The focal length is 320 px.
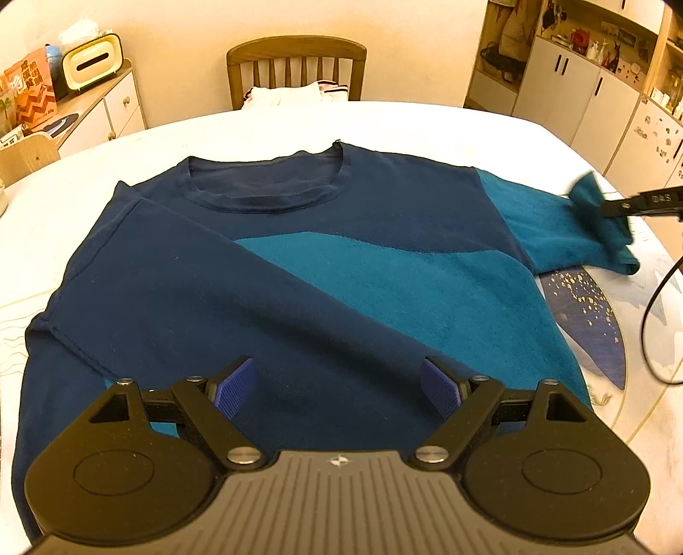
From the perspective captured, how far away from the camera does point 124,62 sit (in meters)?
0.621

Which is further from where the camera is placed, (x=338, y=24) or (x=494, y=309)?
(x=338, y=24)

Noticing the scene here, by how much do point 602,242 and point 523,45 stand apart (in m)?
2.796

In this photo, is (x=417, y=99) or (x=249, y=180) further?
(x=417, y=99)

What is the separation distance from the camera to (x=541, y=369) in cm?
18.9

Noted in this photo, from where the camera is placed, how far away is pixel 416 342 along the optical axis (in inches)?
7.39

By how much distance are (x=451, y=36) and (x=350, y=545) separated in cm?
139.5

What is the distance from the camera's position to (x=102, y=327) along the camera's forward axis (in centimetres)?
18.2

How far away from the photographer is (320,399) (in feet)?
0.557

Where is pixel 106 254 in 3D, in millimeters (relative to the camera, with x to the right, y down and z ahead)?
(-196, -27, 217)

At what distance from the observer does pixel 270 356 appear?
18.4 cm

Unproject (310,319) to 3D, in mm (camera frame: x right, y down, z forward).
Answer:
(-18, 20, 192)

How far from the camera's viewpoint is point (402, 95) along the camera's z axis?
109.0cm

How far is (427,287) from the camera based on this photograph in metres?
0.223

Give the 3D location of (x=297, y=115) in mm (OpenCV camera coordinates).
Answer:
(-61, -242, 410)

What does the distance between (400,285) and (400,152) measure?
0.220m

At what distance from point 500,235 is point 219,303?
242 millimetres

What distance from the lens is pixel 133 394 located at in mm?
79

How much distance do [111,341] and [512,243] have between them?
0.333m

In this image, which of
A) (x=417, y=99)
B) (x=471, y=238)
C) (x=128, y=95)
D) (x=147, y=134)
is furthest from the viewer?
(x=417, y=99)

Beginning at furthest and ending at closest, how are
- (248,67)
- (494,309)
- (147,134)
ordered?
1. (248,67)
2. (147,134)
3. (494,309)

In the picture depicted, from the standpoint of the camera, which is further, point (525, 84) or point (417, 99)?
point (525, 84)

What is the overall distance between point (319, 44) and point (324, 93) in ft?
0.610
